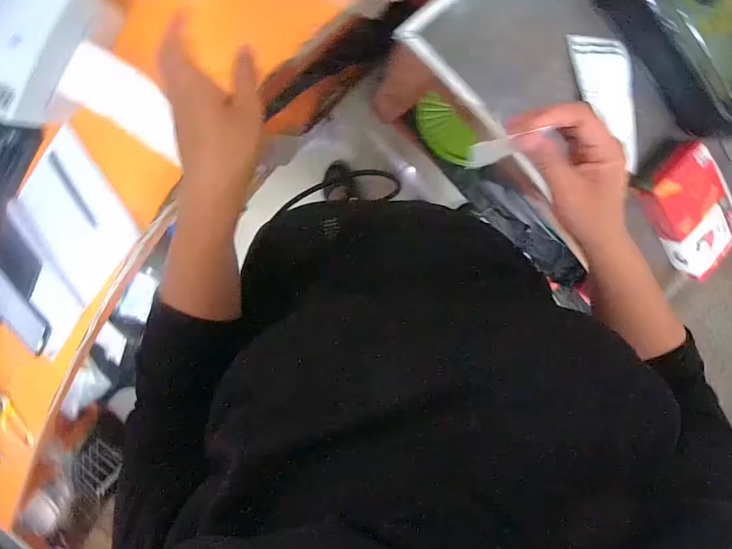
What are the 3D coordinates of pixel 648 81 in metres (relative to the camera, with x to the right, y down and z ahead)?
(0.364, -0.253, 0.410)

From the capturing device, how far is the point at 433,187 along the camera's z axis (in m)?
1.22

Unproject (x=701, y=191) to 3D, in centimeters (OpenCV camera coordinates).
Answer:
(43.1, -10.3, 40.2)

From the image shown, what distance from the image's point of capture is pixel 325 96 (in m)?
1.04

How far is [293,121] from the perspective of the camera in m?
1.01

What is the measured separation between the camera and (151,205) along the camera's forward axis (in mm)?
446

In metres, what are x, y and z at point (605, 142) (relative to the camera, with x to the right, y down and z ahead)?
(0.164, -0.091, 0.242)

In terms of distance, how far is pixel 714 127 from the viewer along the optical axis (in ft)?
1.40

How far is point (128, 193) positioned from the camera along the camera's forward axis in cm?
43.7

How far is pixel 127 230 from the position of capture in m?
0.47

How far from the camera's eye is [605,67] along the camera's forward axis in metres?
0.55

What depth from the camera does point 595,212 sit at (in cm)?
25.9
